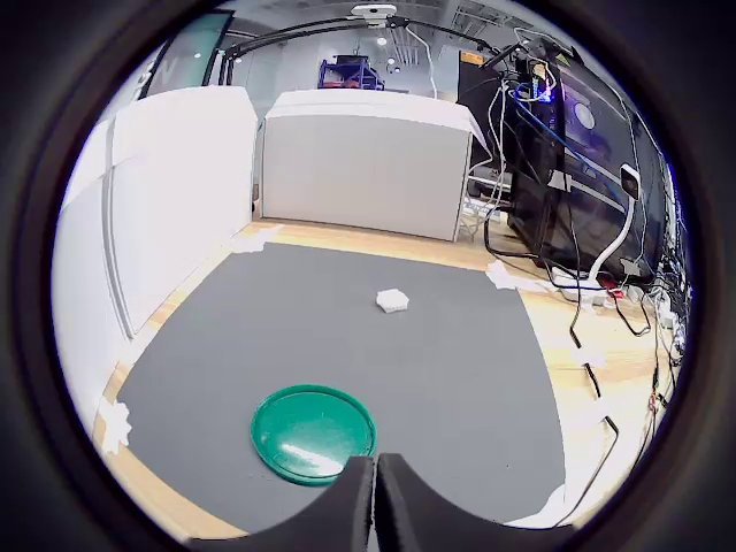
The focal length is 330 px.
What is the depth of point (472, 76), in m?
0.561
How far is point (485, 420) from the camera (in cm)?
21.4
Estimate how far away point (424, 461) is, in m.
0.184
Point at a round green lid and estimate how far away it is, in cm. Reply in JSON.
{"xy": [313, 435], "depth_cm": 19.5}
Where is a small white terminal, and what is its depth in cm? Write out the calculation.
Position in the image: (392, 301)
Endpoints: (376, 303), (408, 298)
Span in pixels = √((408 − 376)² + (303 − 298)²) = 32 px
Physical span ≈ 3.4 cm
Distance from the camera = focal length × physical span / span in pixels = 330 × 3.4 / 32 = 35.1 cm
